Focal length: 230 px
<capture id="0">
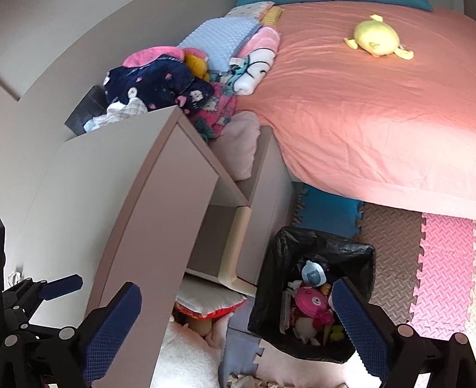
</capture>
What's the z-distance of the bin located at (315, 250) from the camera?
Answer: 0.702 metres
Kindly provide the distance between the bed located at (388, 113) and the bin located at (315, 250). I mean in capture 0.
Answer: 0.477 metres
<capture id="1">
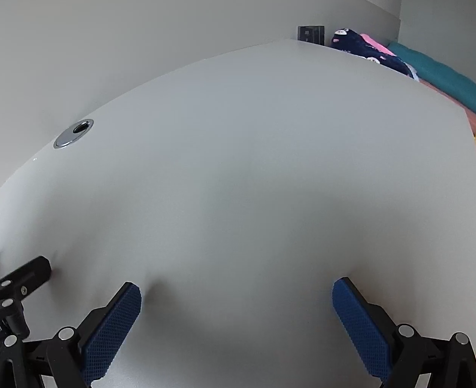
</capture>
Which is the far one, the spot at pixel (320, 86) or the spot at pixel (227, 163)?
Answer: the spot at pixel (320, 86)
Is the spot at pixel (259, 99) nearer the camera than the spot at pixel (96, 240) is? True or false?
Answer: false
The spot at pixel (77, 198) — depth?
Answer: 0.176 metres
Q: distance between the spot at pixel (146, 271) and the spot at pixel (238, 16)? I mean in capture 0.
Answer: 1.325 metres
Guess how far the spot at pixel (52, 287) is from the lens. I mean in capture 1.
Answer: 0.119 metres
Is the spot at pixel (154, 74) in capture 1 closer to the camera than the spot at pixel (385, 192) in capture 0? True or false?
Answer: true
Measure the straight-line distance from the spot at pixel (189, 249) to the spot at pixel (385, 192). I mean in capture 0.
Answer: 0.696 metres
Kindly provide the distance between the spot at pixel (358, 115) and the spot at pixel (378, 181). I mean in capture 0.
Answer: 0.258 metres
